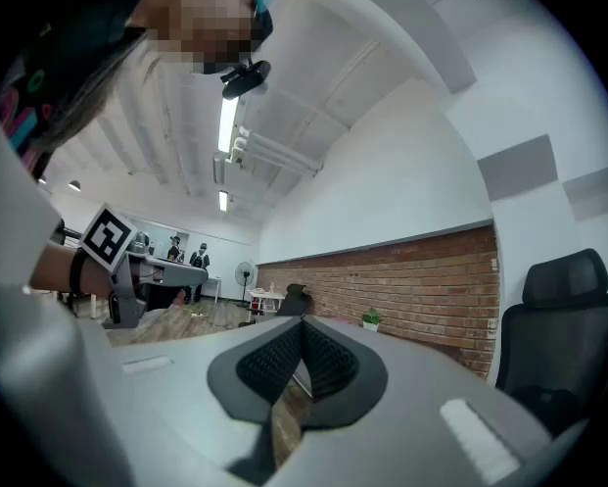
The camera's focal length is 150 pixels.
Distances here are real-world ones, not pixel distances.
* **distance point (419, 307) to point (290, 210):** 8.7 feet.
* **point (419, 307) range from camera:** 2.5 feet.
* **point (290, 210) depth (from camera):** 9.7 feet.
